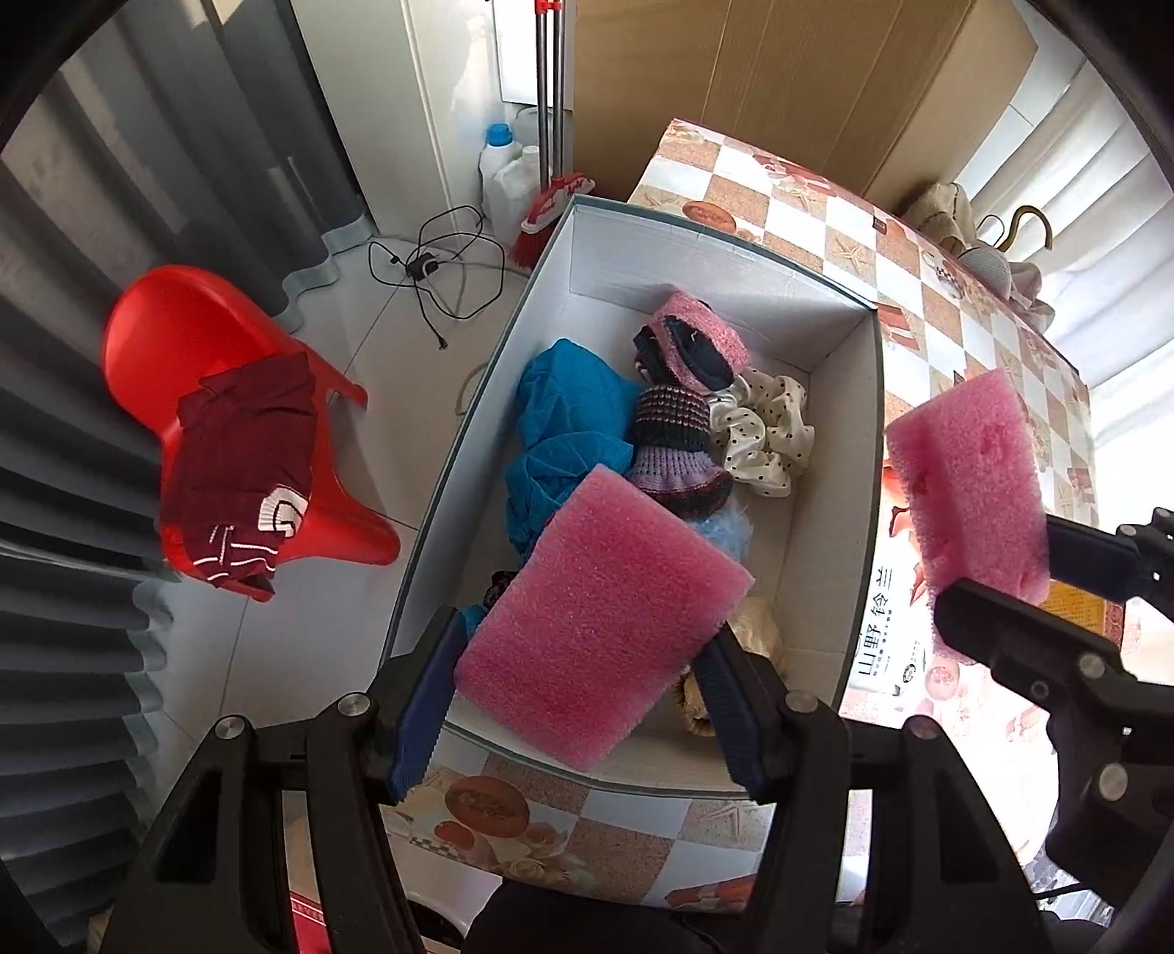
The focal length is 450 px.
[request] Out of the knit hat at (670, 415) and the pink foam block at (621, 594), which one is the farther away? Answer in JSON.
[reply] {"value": "knit hat"}
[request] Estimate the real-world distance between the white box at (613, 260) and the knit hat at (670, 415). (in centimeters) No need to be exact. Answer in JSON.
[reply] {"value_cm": 12}
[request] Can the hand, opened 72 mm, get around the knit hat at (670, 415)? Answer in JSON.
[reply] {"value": true}
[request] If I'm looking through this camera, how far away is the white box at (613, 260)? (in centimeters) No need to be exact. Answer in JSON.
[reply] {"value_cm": 27}
